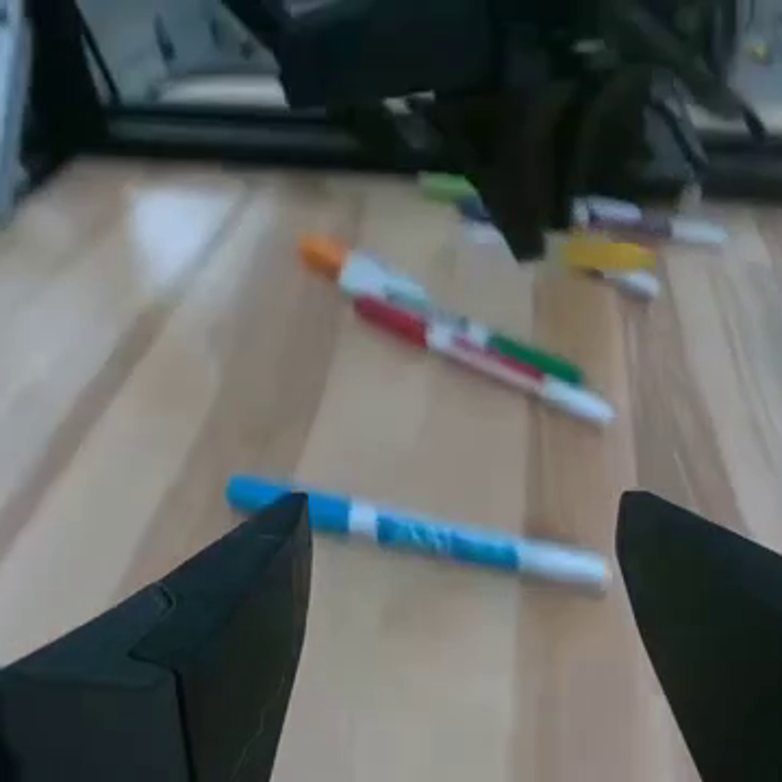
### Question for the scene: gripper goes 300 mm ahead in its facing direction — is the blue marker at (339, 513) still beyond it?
no

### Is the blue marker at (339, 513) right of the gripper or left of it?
Left.

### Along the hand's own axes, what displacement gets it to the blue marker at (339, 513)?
Left 31 mm, down 70 mm, forward 121 mm.

